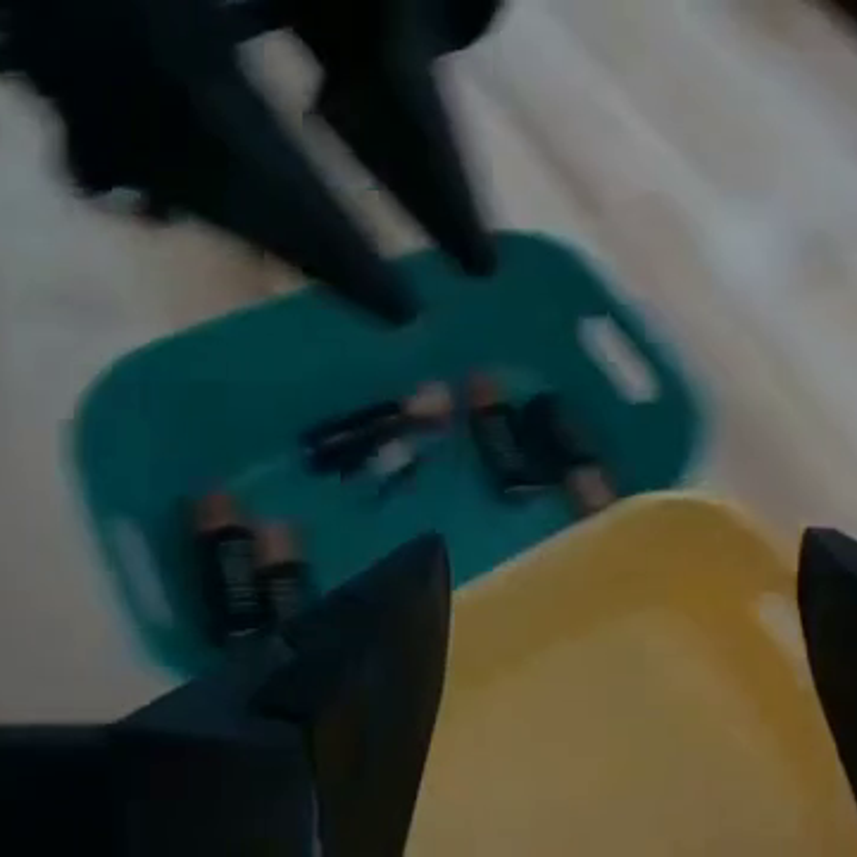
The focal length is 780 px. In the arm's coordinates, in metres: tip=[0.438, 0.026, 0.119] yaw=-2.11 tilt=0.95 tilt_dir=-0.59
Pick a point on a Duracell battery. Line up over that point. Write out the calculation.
Duracell battery: at (236, 608)
Going straight down, the gripper lands at: (539, 751)
Gap right in the picture ≈ -0.086 m
Gap up in the picture ≈ 0.033 m
Picture right, in the arm's axes = (cos(yaw), sin(yaw)) = (cos(-2.11), sin(-2.11)) = (-0.513, -0.858)
Picture up, in the arm's axes = (-sin(yaw), cos(yaw)) = (0.858, -0.513)
Move = gap right × picture right + gap up × picture up = -0.086 × (-0.513, -0.858) + 0.033 × (0.858, -0.513) = (0.072, 0.057) m
Target = tip + move = (0.438, 0.026) + (0.072, 0.057) = (0.510, 0.083) m
Length of the move = √(0.072² + 0.057²) = 0.092 m
Lined up before moving (within 0.02 m)? 0.092 ≥ 0.02, so no
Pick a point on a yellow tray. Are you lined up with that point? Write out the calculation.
Yellow tray: at (634, 739)
Going straight down, the gripper lands at: (539, 751)
Gap right in the picture ≈ 0.027 m
Gap up in the picture ≈ 0.005 m
Picture right, in the arm's axes = (cos(yaw), sin(yaw)) = (cos(-2.11), sin(-2.11)) = (-0.513, -0.858)
Picture up, in the arm's axes = (-sin(yaw), cos(yaw)) = (0.858, -0.513)
Move = gap right × picture right + gap up × picture up = 0.027 × (-0.513, -0.858) + 0.005 × (0.858, -0.513) = (-0.010, -0.026) m
Target = tip + move = (0.438, 0.026) + (-0.010, -0.026) = (0.428, 0.000) m
Length of the move = √((-0.010)² + (-0.026)²) = 0.028 m
Lined up (within 0.02 m)? 0.028 ≥ 0.02, so no
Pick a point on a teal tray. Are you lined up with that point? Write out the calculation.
Teal tray: at (194, 415)
Going straight down, the gripper lands at: (539, 751)
Gap right in the picture ≈ -0.103 m
Gap up in the picture ≈ 0.082 m
Picture right, in the arm's axes = (cos(yaw), sin(yaw)) = (cos(-2.11), sin(-2.11)) = (-0.513, -0.858)
Picture up, in the arm's axes = (-sin(yaw), cos(yaw)) = (0.858, -0.513)
Move = gap right × picture right + gap up × picture up = -0.103 × (-0.513, -0.858) + 0.082 × (0.858, -0.513) = (0.123, 0.046) m
Target = tip + move = (0.438, 0.026) + (0.123, 0.046) = (0.561, 0.072) m
Length of the move = √(0.123² + 0.046²) = 0.131 m
Lined up (within 0.02 m)? 0.131 ≥ 0.02, so no
